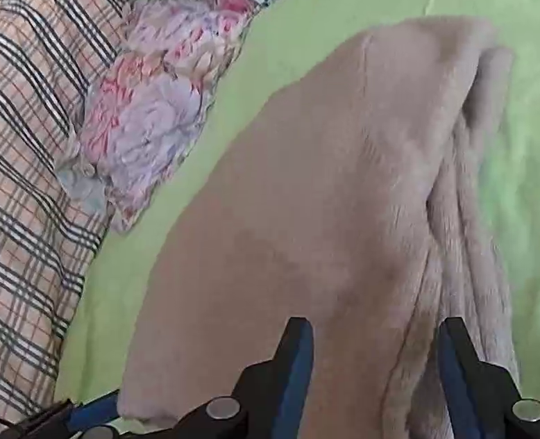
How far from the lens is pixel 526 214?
0.179 metres

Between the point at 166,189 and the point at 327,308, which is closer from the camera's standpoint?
the point at 327,308

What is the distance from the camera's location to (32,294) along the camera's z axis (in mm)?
591

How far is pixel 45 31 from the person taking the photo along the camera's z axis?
64.9 centimetres

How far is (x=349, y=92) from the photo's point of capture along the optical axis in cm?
24.0

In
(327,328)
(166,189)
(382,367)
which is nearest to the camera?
(382,367)

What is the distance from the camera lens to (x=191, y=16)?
70.5 centimetres

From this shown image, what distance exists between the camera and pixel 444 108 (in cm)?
18.4

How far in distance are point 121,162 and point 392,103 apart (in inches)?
22.47

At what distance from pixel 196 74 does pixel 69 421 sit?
1.884 feet

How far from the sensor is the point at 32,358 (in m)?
0.553

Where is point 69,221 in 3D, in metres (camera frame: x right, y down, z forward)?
(-0.367, 0.004, 0.713)

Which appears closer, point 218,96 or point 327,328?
point 327,328

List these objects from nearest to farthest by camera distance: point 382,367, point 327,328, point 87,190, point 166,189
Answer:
point 382,367
point 327,328
point 166,189
point 87,190

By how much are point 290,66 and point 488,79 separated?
32.9 centimetres

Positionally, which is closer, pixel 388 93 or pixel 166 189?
pixel 388 93

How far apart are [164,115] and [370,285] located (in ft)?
1.992

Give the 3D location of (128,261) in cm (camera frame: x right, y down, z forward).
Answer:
(-20.0, 5.7, 57.6)

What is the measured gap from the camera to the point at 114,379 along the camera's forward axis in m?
0.411

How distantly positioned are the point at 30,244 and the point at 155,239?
25.9cm

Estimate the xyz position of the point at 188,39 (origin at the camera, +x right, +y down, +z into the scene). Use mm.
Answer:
(-154, -307, 691)

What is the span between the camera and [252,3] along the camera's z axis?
666mm

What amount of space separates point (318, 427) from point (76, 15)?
79.9 cm
